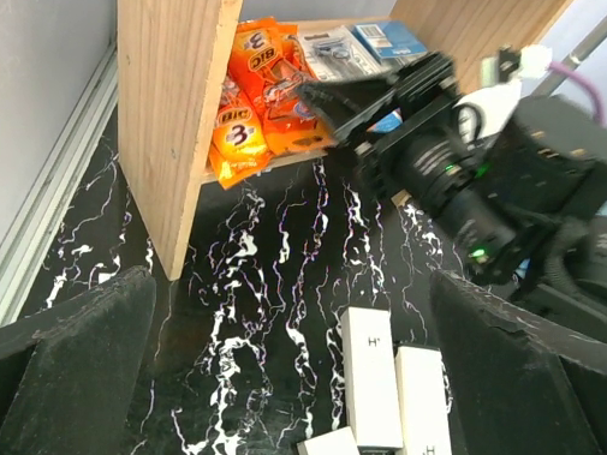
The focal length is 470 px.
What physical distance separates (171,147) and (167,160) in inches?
0.88

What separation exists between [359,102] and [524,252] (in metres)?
0.161

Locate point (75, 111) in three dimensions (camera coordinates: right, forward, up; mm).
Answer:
(-347, 702, 177)

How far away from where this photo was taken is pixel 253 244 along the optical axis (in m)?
0.652

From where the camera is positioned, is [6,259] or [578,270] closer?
[578,270]

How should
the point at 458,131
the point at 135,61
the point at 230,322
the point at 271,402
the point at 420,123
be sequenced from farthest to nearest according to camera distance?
the point at 230,322
the point at 271,402
the point at 135,61
the point at 458,131
the point at 420,123

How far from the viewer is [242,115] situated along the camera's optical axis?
1.395 ft

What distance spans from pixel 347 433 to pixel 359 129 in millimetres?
349

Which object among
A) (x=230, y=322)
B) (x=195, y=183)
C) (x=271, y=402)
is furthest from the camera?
(x=230, y=322)

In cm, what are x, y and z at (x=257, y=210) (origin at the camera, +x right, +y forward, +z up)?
(-6.7, 68.5, 2.5)

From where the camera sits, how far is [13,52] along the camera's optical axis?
48.5cm

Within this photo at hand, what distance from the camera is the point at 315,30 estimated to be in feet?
1.909

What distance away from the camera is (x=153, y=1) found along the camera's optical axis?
0.368 m

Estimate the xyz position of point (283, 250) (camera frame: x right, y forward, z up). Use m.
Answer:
(-0.029, 0.661, -0.032)

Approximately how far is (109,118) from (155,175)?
0.248m

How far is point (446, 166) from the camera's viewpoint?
329 mm

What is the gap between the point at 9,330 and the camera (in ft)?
0.298

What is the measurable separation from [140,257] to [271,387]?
0.229 metres

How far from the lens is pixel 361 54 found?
0.575 metres

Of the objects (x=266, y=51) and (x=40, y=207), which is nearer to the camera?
(x=266, y=51)

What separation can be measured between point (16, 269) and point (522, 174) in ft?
1.768

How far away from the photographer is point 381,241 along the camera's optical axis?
72.3 cm

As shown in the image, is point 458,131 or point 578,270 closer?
point 578,270
